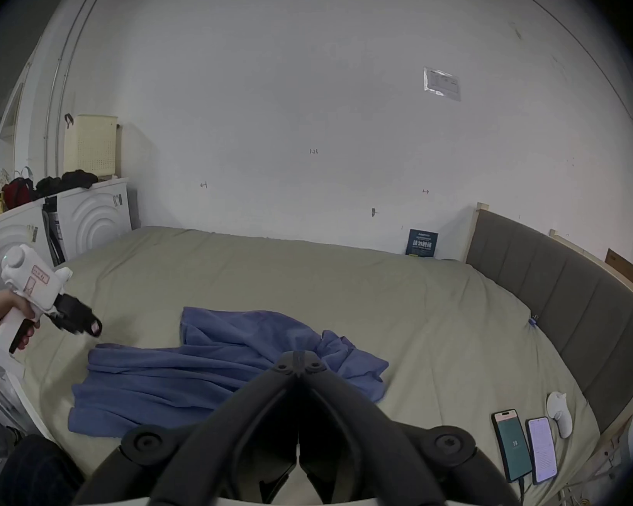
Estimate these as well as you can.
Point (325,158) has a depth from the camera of 106.2cm.
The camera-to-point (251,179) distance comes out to 112.8cm.
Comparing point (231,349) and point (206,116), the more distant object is point (206,116).
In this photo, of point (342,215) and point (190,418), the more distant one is point (342,215).
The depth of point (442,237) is 113.4cm.
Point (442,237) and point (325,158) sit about 78.2cm from each other.
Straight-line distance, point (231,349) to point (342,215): 91.2cm.
